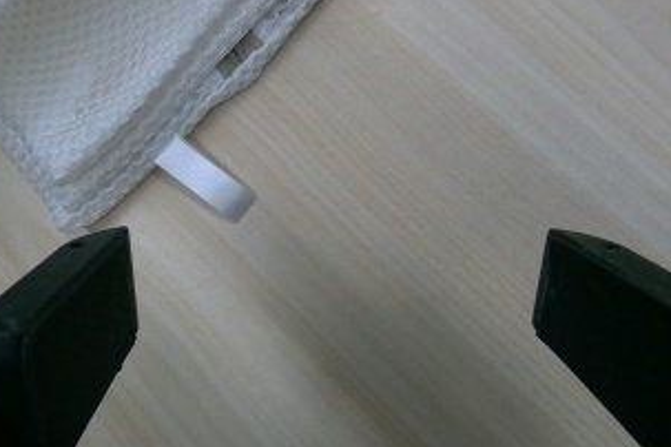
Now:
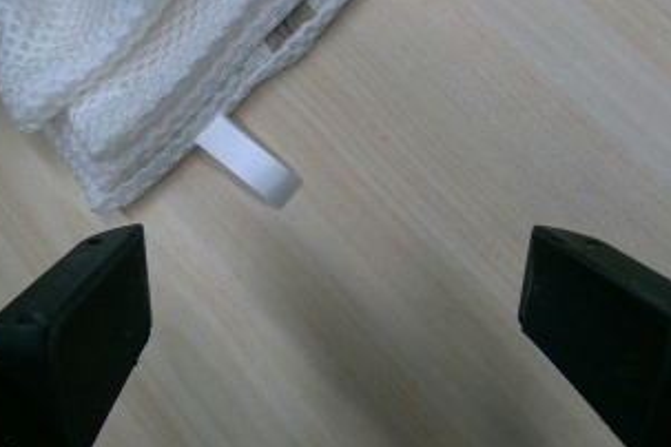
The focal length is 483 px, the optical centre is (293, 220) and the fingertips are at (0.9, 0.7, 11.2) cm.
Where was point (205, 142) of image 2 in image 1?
[164, 162]
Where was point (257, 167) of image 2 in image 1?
[214, 184]
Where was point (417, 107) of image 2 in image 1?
[359, 125]
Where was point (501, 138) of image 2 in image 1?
[436, 151]
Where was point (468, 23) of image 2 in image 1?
[402, 48]
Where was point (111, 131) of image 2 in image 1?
[72, 158]
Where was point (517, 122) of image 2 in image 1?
[449, 137]
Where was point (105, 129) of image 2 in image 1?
[65, 157]
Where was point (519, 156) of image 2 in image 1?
[451, 167]
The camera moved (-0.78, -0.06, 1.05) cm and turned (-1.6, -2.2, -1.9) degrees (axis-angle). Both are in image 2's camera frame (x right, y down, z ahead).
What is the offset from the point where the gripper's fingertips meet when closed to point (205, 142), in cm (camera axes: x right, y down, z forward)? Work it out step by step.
Same point in image 1: (164, 162)
Lens distortion: small
Corrected for the turn = (164, 162) rotated by (1.6, 2.2, 1.9) degrees = (185, 145)
Parallax in x = 185 - 205 = -20 px
Pixels from centre = 185 - 293 = -108 px
Depth = (focal length * move right - pixels from centre * move ahead) / parallax = (483 * (-0.78) - (-108) * 1.05) / (-20) = (-376.74 - (-113.4)) / (-20) = -263.34 / (-20) = 13.2 cm
Right of the camera = (x - centre x) * depth / focal length = (205 - 293) * 13.2 / 483 = -2.4 cm
Down from the camera = (y - centre y) * depth / focal length = (142 - 220) * 13.2 / 483 = -2.1 cm
From the fingertips = (right, down, depth) - fingertips = (-2.4, -2.1, 13.2) - (0.9, 0.7, 11.2) = (-3.3, -2.8, 2.0) cm
Between the fingers? no
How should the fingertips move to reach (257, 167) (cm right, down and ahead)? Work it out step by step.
Same point in image 1: (214, 184)
Lens distortion: small
Corrected for the turn = (214, 184) rotated by (1.6, 2.2, 1.9) degrees = (234, 168)
Parallax in x = 234 - 257 = -23 px
Pixels from centre = 234 - 293 = -59 px
Depth = (focal length * move right - pixels from centre * move ahead) / parallax = (483 * (-0.78) - (-59) * 1.05) / (-23) = (-376.74 - (-61.95)) / (-23) = -314.79 / (-23) = 13.7 cm
Right of the camera = (x - centre x) * depth / focal length = (257 - 293) * 13.7 / 483 = -1.0 cm
Down from the camera = (y - centre y) * depth / focal length = (167 - 220) * 13.7 / 483 = -1.5 cm
From the fingertips = (right, down, depth) - fingertips = (-1.0, -1.5, 13.7) - (0.9, 0.7, 11.2) = (-1.9, -2.2, 2.5) cm
Between the fingers? no
